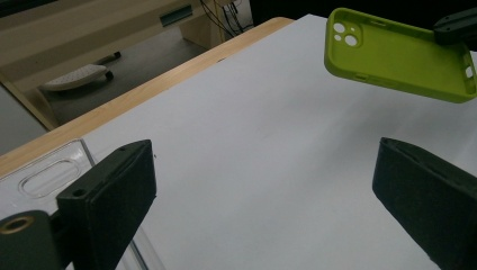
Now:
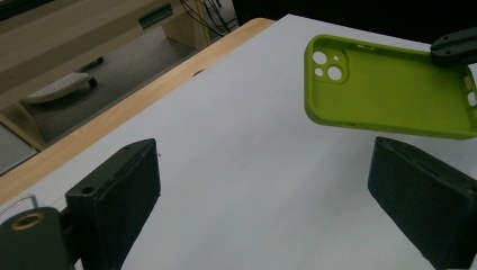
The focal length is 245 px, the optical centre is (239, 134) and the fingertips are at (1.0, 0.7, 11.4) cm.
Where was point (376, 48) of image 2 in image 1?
[387, 25]
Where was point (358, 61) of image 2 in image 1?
[371, 33]
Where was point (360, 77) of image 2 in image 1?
[372, 44]
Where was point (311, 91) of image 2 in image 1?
[330, 50]
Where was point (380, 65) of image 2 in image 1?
[390, 38]
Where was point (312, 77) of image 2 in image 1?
[331, 40]
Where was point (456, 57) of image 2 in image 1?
[455, 33]
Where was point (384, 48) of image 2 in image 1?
[394, 25]
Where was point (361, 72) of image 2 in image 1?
[373, 41]
